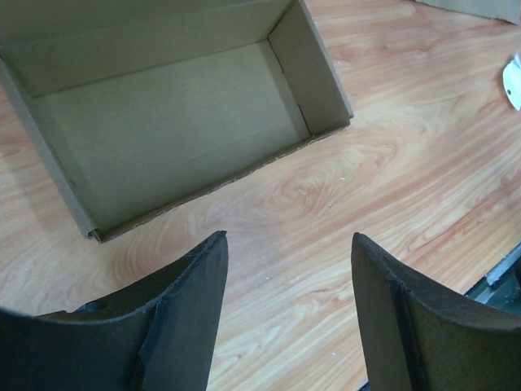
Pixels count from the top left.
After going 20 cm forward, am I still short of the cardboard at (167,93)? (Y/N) N.
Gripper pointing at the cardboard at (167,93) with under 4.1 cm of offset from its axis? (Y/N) N.
